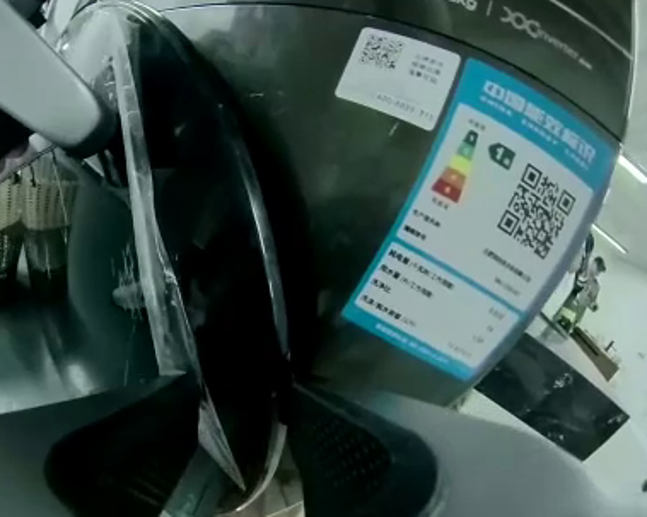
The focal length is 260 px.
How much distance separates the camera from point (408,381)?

113mm.

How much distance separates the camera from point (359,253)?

107mm.

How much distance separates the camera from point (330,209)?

107mm.

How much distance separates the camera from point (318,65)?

97mm.

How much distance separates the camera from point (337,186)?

105mm.

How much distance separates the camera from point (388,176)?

99mm.

